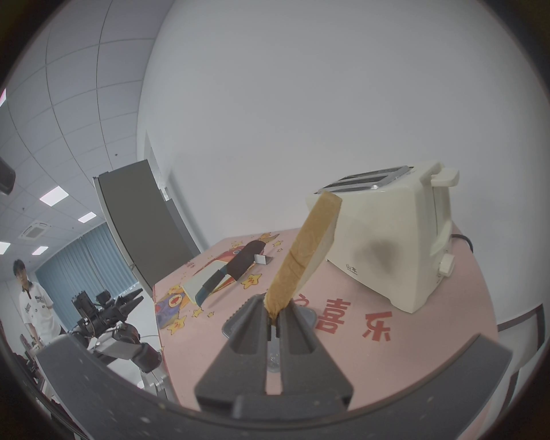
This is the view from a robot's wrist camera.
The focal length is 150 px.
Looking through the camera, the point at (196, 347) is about 213 mm away.
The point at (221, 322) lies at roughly 267 mm from the camera.
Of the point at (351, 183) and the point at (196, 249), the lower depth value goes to the point at (351, 183).
